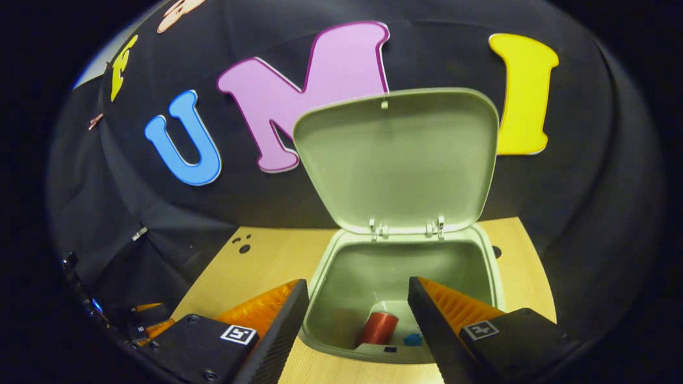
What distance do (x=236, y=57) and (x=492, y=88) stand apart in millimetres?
481

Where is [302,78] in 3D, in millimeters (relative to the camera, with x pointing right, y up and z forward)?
(-71, 226, 314)

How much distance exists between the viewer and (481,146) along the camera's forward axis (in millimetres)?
155

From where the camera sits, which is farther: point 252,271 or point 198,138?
point 252,271

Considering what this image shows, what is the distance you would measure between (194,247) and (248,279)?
0.500 metres

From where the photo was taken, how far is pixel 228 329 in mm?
62

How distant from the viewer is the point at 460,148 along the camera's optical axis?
0.538ft

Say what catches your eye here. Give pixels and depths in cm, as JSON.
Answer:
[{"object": "red pop can", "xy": [377, 328], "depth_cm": 32.0}, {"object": "bin", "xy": [486, 260], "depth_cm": 17.7}]

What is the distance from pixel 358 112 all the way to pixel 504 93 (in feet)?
0.997

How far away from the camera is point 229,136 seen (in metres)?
0.432

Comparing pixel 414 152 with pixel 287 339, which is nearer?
pixel 287 339

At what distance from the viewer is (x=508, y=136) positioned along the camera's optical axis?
29.5 centimetres

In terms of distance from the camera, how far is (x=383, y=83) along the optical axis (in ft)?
0.974

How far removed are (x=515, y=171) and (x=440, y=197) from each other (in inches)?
12.80

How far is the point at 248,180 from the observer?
1.781 ft

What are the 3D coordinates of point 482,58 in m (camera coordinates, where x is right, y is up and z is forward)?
(0.226, 0.253, 0.210)

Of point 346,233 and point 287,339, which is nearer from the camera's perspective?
point 287,339

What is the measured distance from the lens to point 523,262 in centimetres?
37.1
